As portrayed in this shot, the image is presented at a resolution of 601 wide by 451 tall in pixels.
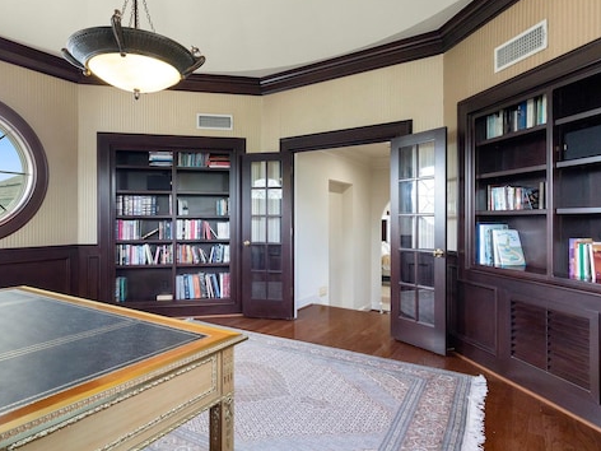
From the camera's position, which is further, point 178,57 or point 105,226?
point 105,226

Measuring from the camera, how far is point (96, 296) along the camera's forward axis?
408cm

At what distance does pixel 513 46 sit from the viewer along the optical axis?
2749mm

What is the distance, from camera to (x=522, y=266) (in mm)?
2914

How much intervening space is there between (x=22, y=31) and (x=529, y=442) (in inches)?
196

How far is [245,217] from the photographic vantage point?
14.5 ft

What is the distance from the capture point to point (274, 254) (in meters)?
4.44

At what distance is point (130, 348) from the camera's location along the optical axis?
47.4 inches

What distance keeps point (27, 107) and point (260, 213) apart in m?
2.78

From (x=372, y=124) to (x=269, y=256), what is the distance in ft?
6.39

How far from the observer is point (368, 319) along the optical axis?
14.6ft

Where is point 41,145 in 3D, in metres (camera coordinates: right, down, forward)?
(-2.82, -0.86, 3.66)

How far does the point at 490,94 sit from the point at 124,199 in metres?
3.92

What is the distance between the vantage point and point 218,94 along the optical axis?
14.5 feet

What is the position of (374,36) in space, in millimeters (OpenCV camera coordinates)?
(684, -1772, 3384)

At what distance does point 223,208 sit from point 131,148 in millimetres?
1319

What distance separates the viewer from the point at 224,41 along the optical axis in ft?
11.4

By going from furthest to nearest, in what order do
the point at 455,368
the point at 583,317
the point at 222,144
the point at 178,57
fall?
1. the point at 222,144
2. the point at 455,368
3. the point at 583,317
4. the point at 178,57

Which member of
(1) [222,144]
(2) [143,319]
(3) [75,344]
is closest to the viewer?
(3) [75,344]

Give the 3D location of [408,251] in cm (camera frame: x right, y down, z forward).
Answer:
(102, 25, 357)

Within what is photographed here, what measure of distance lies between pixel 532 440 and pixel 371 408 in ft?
2.80

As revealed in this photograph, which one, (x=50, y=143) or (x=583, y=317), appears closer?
(x=583, y=317)
